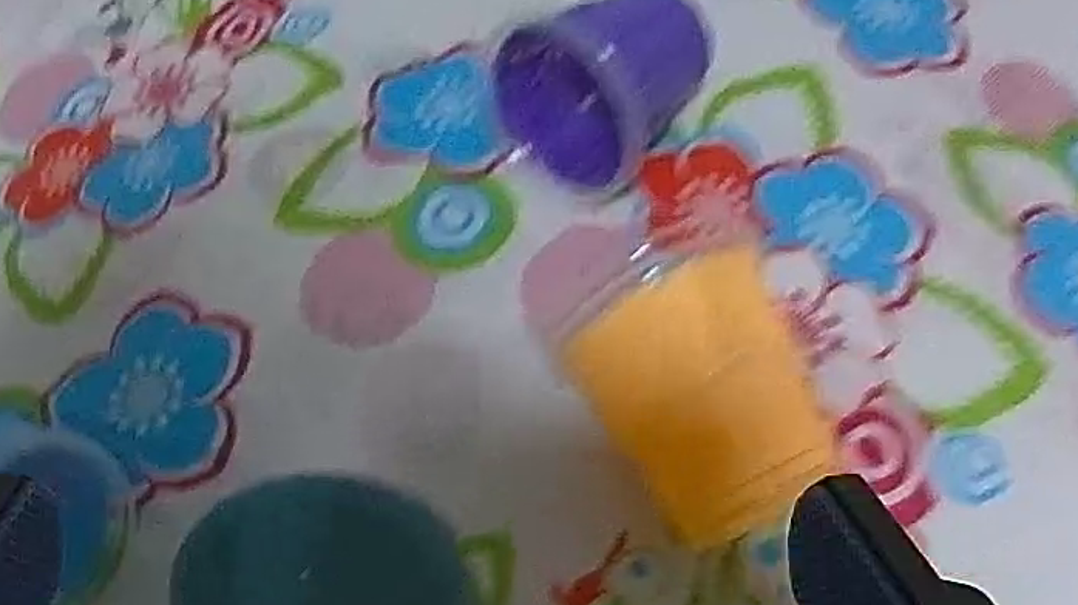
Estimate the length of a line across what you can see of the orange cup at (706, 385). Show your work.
True size ≈ 6.1 cm
Edge pixels: (605, 430), (796, 346)
Size in the image = sqrt((796 - 605)^2 + (430 - 346)^2) = 209 px
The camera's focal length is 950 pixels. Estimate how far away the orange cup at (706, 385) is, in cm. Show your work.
Depth = focal length * true size / size in the image = 950 * 6.1 / 209 = 27.7 cm
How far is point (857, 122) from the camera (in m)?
0.377
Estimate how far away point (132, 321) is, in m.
0.375
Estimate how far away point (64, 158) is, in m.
0.450
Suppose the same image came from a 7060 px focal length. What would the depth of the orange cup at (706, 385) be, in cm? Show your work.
Depth = focal length * true size / size in the image = 7060 * 6.1 / 209 = 206.1 cm
